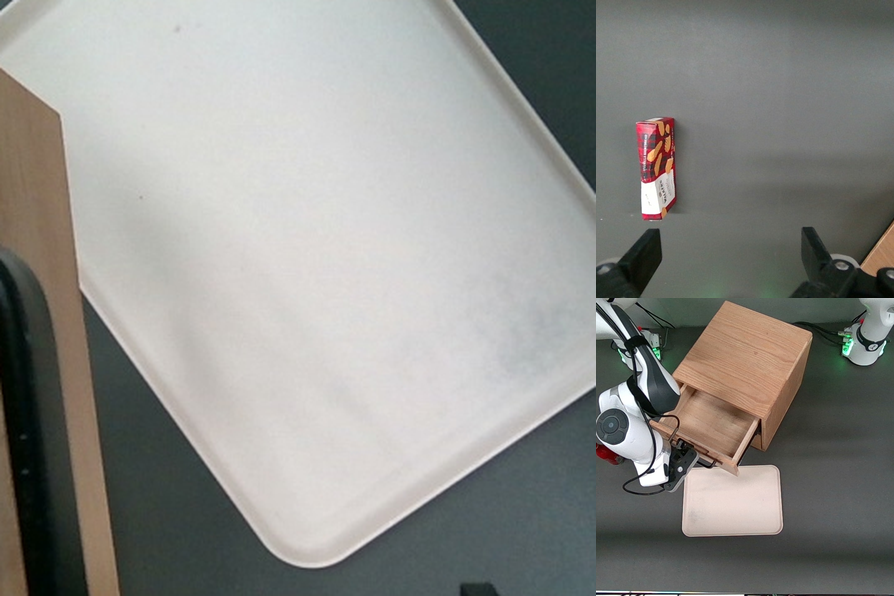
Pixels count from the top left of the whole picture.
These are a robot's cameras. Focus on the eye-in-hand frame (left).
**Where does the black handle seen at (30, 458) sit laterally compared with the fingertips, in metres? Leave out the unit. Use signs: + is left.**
+0.040

